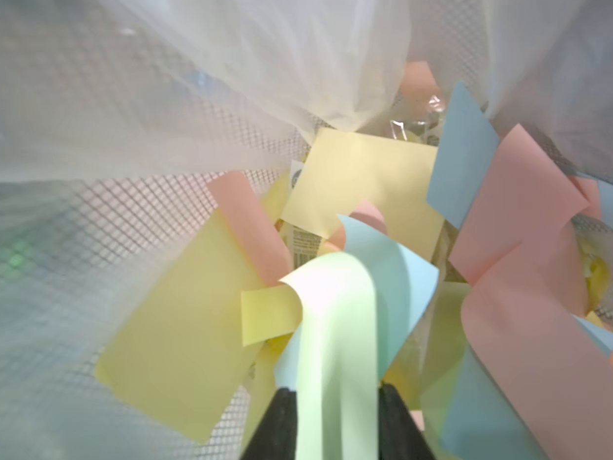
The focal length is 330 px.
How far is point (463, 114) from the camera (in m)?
0.133
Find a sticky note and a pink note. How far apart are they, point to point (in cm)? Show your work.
Sticky note: at (471, 140), depth ≈ 13.8 cm
Pink note: at (258, 238), depth ≈ 15.5 cm
Difference across the image ≈ 10.1 cm
Depth difference = 15.5 - 13.8 = 1.7 cm
Distance = √(difference across the image² + depth difference²) = √(10.1² + 1.7²) = 10.2 cm
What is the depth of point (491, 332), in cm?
12.5
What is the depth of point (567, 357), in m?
0.128
